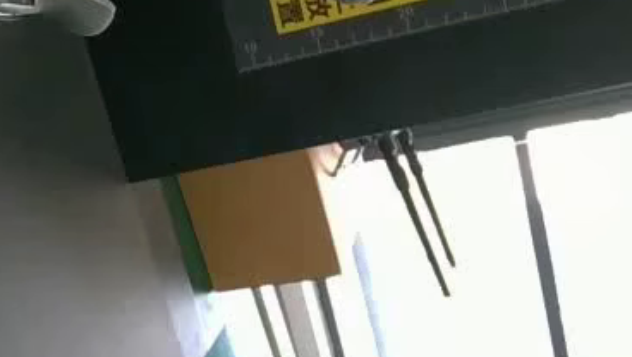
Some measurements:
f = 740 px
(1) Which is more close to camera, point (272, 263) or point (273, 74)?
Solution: point (273, 74)
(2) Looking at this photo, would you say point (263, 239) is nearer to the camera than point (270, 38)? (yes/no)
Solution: no
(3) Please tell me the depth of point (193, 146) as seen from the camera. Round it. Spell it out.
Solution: forty-one centimetres
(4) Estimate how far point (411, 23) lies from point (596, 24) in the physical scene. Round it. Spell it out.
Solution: eight centimetres
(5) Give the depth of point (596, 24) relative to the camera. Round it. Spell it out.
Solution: thirty-six centimetres
